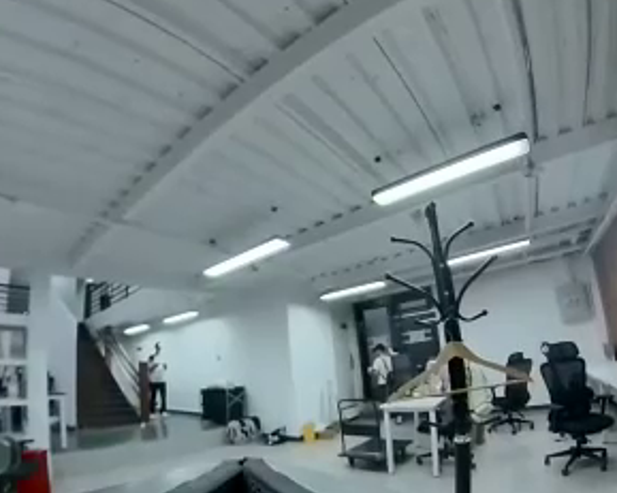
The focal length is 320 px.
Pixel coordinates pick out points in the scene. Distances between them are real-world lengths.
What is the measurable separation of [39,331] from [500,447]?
5861 mm

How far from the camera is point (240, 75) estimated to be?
1833mm

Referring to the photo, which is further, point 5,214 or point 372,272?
point 372,272

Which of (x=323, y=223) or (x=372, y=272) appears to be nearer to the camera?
(x=323, y=223)

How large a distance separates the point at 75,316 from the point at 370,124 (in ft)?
19.247

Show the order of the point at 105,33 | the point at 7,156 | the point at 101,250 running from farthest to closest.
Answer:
the point at 101,250 > the point at 7,156 > the point at 105,33

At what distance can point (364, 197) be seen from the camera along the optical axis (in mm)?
3454

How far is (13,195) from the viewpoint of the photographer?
221.3 cm

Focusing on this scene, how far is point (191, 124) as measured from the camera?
2.124 meters

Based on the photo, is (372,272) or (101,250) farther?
(372,272)

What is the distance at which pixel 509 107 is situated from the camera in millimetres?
2302

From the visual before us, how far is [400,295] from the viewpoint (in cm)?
628.9

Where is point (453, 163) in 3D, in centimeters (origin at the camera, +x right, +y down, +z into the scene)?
(102.7, -59.9, 229.4)

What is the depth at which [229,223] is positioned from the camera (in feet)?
11.659

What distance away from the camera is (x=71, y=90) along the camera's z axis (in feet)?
5.182

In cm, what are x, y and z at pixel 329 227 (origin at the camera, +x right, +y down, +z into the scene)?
(24.9, -22.4, 383.4)

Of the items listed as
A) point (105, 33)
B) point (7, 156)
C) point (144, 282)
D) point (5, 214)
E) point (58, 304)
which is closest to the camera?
point (105, 33)

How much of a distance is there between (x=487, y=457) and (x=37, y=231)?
579.5 centimetres

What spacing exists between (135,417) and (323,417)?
3555 millimetres

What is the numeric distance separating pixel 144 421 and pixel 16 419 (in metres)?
2.644

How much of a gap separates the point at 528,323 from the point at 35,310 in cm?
728.9

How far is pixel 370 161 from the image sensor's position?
2.881 meters

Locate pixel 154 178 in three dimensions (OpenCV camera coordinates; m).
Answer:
(-1.158, -0.565, 2.321)
